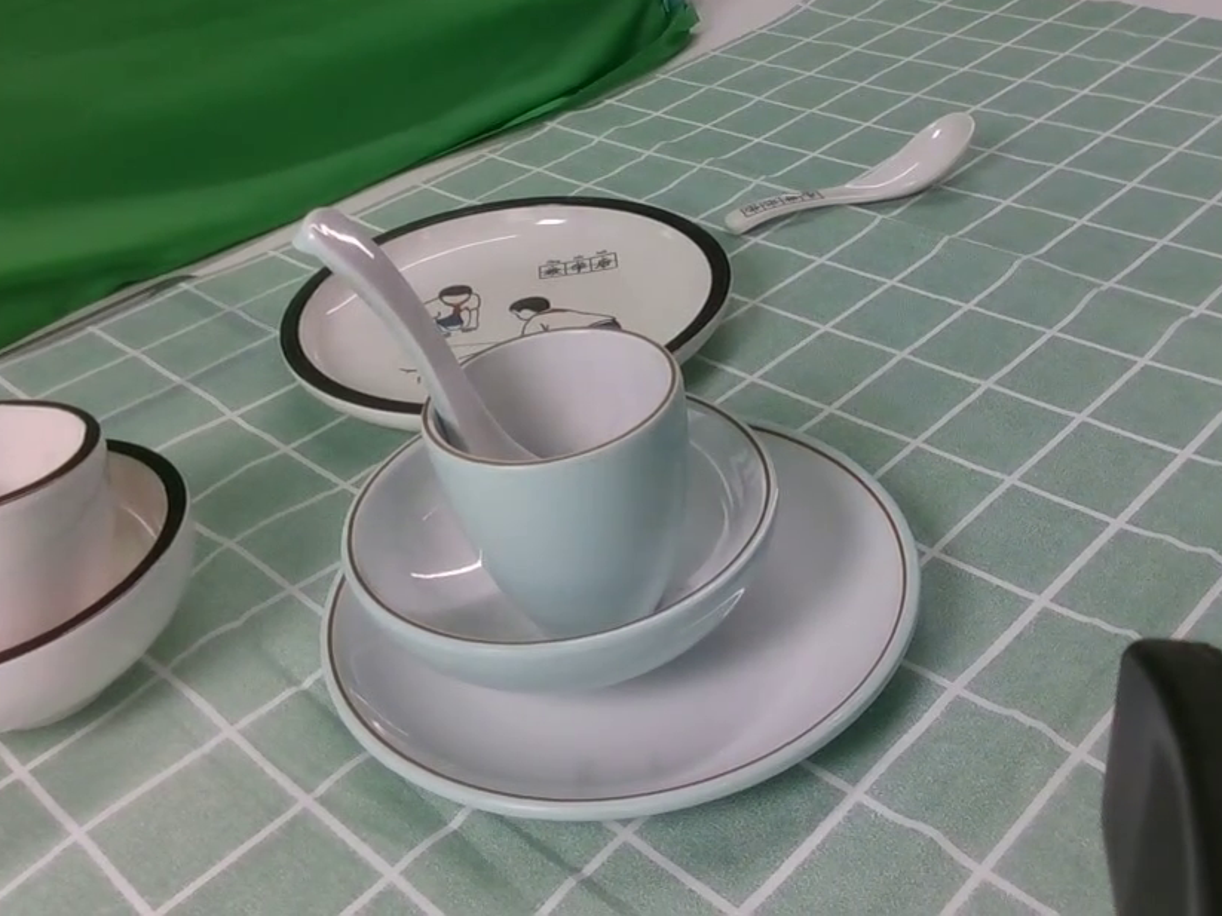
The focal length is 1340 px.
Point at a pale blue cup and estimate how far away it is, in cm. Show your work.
Location: (570, 517)
Endpoints: (453, 510), (687, 452)
Span in the image = √((687 - 453)² + (510 - 452)²) = 241 px
Physical span ≈ 6.5 cm
Distance from the camera = focal length · physical span / span in the image = 1340 · 6.5 / 241 = 36.1 cm
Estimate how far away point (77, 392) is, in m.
0.57
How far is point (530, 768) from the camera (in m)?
0.36
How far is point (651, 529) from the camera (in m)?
0.37
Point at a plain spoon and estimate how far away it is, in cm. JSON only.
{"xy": [927, 156], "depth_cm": 66.4}
